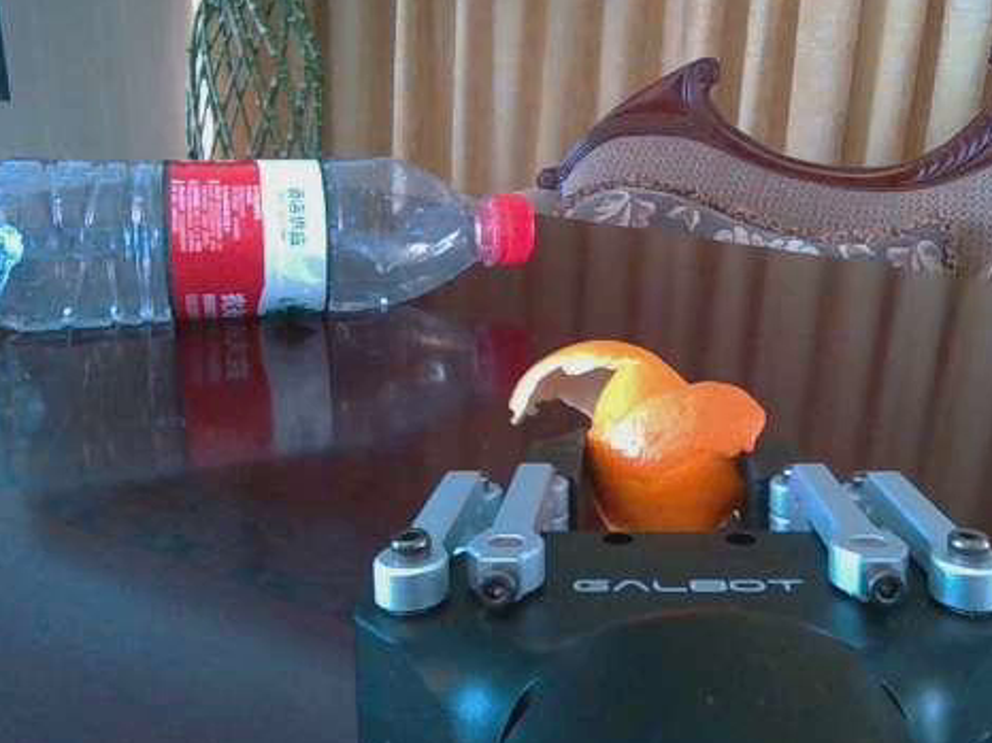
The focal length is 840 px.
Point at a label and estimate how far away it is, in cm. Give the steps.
Location: (248, 220)
Endpoints: (246, 163), (249, 314)
Apparent size = sqrt((249 - 246)^2 + (314 - 163)^2) = 151 px
True size: about 5.9 cm
Depth = focal length * true size / apparent size = 840 * 5.9 / 151 = 32.8 cm
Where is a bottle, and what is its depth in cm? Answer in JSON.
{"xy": [71, 245], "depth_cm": 28.9}
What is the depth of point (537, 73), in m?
2.394
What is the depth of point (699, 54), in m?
2.162
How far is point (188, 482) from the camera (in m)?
0.230
